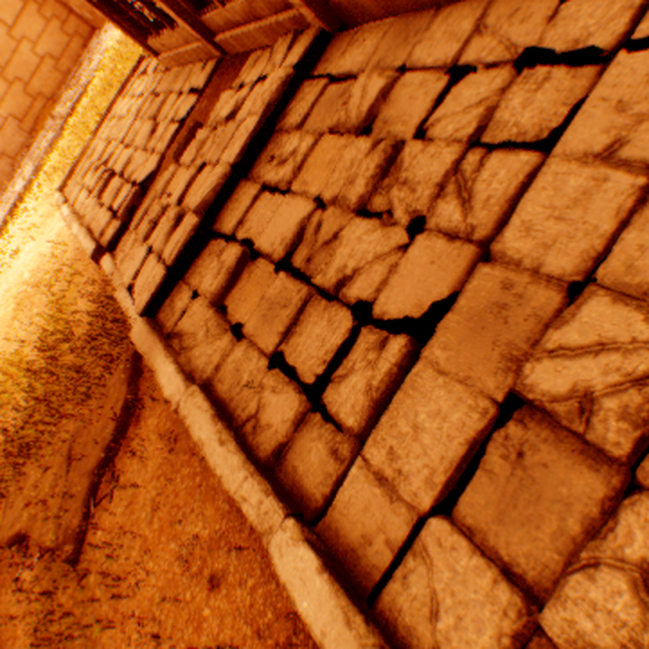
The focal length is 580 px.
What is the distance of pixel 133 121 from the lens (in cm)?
1651

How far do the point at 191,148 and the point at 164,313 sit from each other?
4109 mm

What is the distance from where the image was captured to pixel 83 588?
719 centimetres

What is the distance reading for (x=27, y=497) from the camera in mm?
9525

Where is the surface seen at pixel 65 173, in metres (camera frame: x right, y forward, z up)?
(-10.18, 21.98, 5.91)

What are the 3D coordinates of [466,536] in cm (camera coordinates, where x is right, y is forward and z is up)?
(80, 332, -121)

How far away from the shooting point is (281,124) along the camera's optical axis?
26.6 feet

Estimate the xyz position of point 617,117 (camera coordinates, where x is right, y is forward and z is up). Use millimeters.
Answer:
(1912, 3897, 1358)

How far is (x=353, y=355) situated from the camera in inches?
189

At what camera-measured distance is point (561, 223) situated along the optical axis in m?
3.82

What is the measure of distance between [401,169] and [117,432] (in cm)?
551

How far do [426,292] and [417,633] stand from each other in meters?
2.36

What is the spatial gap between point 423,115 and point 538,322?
2860 mm

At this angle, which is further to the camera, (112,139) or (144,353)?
(112,139)

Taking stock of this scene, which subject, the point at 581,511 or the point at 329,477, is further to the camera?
the point at 329,477

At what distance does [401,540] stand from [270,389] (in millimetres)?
2040

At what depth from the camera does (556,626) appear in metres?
2.75

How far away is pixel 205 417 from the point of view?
18.5 feet

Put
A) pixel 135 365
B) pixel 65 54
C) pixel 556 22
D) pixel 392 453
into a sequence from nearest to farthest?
pixel 392 453, pixel 556 22, pixel 135 365, pixel 65 54

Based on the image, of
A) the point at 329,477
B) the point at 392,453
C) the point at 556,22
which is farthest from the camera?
the point at 556,22

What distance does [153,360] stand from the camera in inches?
284

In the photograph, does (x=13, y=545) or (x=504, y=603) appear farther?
(x=13, y=545)

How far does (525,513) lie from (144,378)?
657 cm
